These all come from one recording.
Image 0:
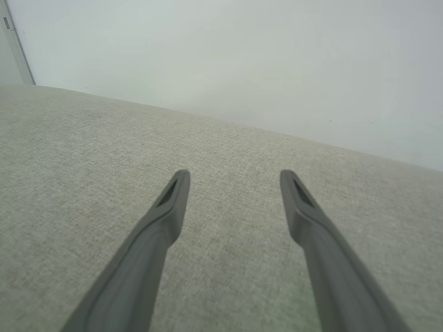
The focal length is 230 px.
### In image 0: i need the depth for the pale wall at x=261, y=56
42.8 cm

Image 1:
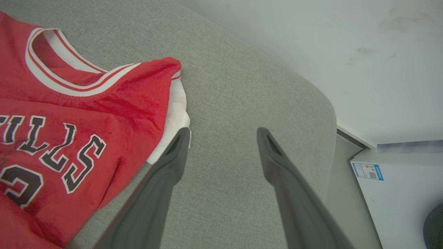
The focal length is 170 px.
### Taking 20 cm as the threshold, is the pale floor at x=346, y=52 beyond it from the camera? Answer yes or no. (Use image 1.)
yes

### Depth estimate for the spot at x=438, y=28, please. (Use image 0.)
29.7 cm

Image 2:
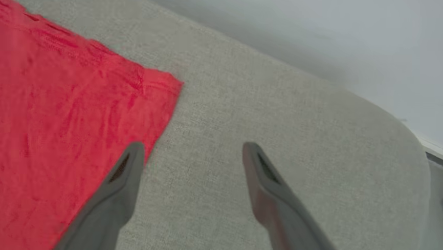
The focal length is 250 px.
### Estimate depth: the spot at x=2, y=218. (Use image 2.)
18.5 cm

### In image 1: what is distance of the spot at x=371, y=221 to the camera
78.1 cm

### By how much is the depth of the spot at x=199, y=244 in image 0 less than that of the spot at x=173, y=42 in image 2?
15.2 cm

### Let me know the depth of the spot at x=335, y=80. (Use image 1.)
52.3 cm

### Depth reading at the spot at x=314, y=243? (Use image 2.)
6.7 cm

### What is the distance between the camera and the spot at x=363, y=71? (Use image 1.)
45.5 cm

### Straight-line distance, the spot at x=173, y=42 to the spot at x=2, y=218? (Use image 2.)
23.5 cm

